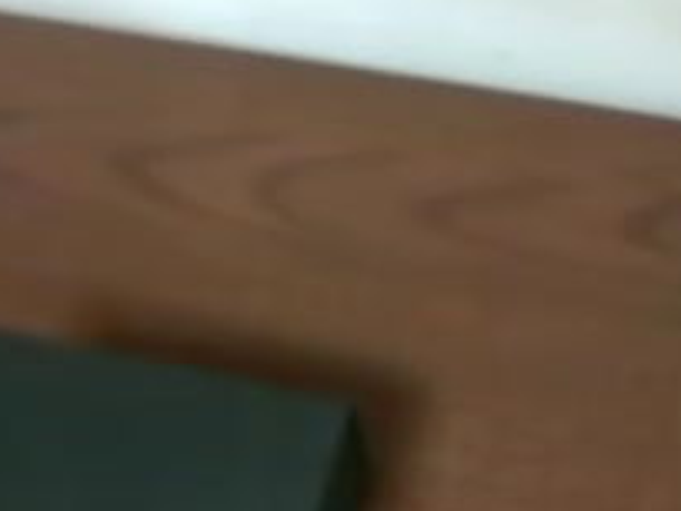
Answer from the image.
Work out how far pixel (502, 272) is from the camera's viewpoint. Use mm. A rough figure will do. Write numbers in words.
Six hundred seventy-eight millimetres
please estimate depth for pixel (418, 135)
Use mm. A rough figure will do. Write numbers in words.
Seven hundred forty-two millimetres
Compared with pixel (198, 35), is pixel (91, 382) closer to the camera?
Yes
Pixel (248, 5): more than 1000 millimetres from the lens or not?
No
Find the distance between pixel (582, 322) and the camera. Use mm. A rough figure will do. Write numbers in words.
Six hundred fifty-one millimetres
What distance separates pixel (51, 415) from the camera? Use mm. A rough figure will do. Write numbers in words.
Five hundred seventy-seven millimetres
